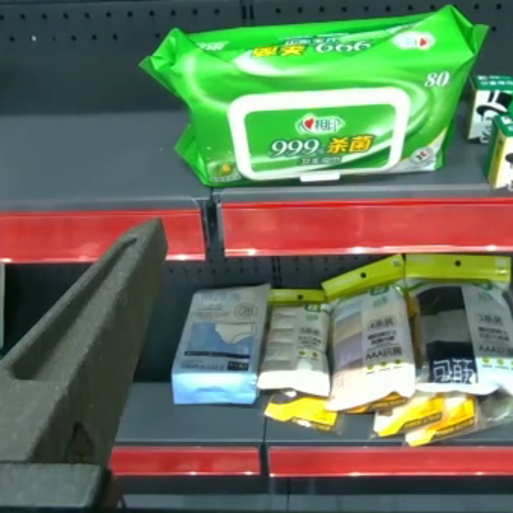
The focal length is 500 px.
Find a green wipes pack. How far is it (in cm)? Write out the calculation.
Position in the image: (323, 100)
Edge pixels: (311, 25), (324, 179)
Span in the image = √((324 − 311)² + (179 − 25)²) = 155 px
Actual span ≈ 10.0 cm
Distance = focal length × actual span / span in the image = 500 × 10.0 / 155 = 32.3 cm
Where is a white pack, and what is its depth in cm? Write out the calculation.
Position in the image: (295, 345)
Edge pixels: (267, 340), (328, 344)
Span in the image = √((328 − 267)² + (344 − 340)²) = 61 px
Actual span ≈ 8.8 cm
Distance = focal length × actual span / span in the image = 500 × 8.8 / 61 = 72.1 cm
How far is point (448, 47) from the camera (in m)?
0.293
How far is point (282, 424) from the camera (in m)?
0.679
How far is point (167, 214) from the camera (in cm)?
35.6
